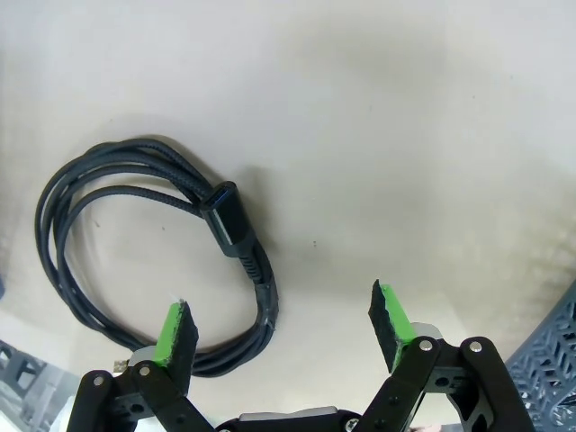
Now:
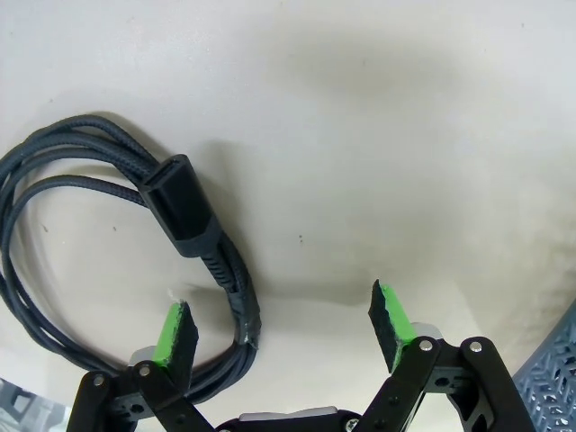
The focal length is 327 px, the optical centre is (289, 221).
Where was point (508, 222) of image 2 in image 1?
[488, 238]
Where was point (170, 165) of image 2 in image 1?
[222, 189]
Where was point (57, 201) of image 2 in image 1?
[111, 203]
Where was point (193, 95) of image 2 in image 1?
[236, 130]
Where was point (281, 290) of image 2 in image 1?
[296, 282]
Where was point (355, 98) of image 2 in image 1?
[365, 138]
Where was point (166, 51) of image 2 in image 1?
[215, 92]
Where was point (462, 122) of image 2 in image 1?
[450, 158]
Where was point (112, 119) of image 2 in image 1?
[167, 142]
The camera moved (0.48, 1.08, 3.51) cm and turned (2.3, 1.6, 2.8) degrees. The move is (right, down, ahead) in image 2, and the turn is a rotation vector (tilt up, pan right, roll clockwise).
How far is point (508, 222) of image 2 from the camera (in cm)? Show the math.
In image 1: (488, 238)
Lens distortion: too large to triangulate
Depth ~ 14.0 cm
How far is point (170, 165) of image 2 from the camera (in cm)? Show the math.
In image 1: (222, 189)
Lens distortion: too large to triangulate
Depth ~ 9.5 cm
